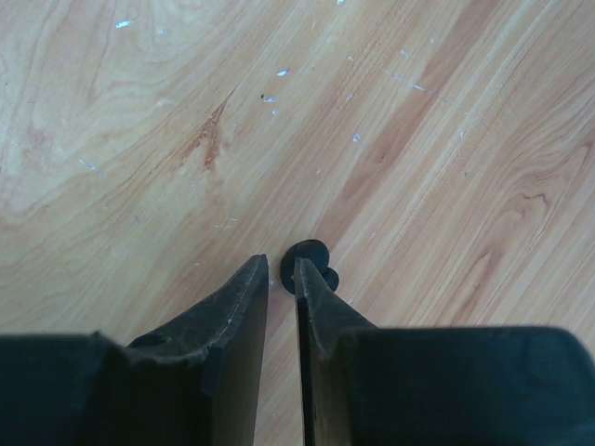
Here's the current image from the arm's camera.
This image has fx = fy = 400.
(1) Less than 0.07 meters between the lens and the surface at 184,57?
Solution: No.
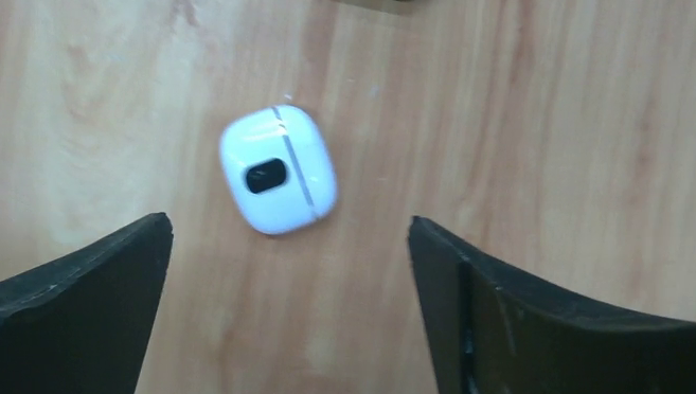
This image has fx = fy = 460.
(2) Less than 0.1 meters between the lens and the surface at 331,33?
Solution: No.
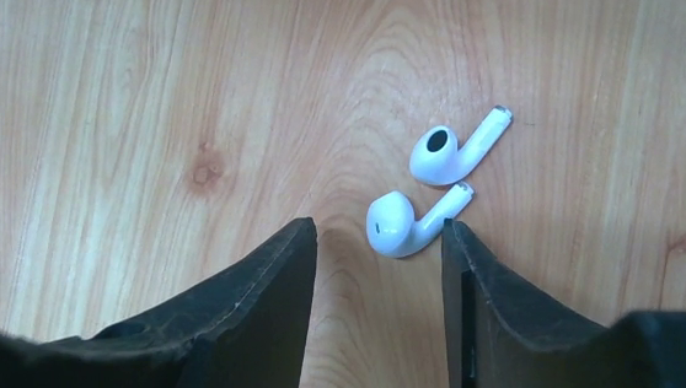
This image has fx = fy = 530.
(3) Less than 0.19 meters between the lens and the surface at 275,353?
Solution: Yes.
